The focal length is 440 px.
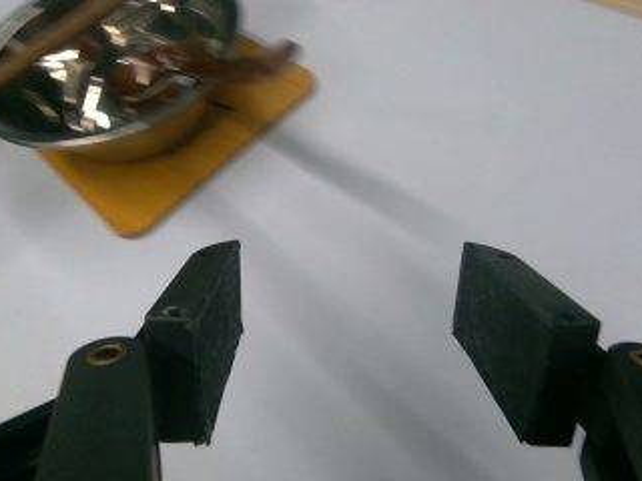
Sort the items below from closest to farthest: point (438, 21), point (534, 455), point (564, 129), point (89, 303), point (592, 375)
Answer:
point (592, 375) < point (534, 455) < point (89, 303) < point (564, 129) < point (438, 21)

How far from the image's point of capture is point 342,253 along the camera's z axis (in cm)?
19.8

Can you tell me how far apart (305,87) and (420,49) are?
7.3 cm

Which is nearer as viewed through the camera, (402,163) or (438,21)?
(402,163)

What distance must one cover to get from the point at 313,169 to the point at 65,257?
0.132 m

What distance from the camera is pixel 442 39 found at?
10.32 inches

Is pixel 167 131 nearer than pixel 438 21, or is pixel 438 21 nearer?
pixel 167 131

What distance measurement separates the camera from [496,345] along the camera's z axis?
8.5 centimetres

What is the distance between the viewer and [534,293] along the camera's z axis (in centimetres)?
7.8

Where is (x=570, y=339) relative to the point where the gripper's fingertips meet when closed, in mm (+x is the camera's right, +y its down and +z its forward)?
(34, 9, -43)

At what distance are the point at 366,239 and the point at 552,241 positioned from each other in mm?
80

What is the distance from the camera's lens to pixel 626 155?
210 millimetres

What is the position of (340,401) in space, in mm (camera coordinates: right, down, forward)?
(7, 62, 168)

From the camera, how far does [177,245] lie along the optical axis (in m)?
0.209

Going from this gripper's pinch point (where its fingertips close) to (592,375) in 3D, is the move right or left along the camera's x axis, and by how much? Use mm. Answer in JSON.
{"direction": "right", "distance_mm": 38}

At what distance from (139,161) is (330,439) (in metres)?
0.168

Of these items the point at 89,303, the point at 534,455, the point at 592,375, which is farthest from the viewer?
the point at 89,303

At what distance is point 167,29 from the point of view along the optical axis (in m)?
0.254

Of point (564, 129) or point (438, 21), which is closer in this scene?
point (564, 129)

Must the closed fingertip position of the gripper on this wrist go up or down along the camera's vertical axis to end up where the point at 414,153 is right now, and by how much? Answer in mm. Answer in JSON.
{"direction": "up", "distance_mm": 51}

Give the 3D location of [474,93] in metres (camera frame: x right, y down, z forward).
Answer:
(0.083, -0.080, 0.239)

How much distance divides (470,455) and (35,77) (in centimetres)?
27.8

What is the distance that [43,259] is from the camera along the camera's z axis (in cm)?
21.2

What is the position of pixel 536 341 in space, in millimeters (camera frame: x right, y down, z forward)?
(35, 17, 73)

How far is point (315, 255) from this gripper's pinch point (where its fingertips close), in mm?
87

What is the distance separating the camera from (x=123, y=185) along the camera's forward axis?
225 mm

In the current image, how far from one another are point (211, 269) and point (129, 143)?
0.148 m
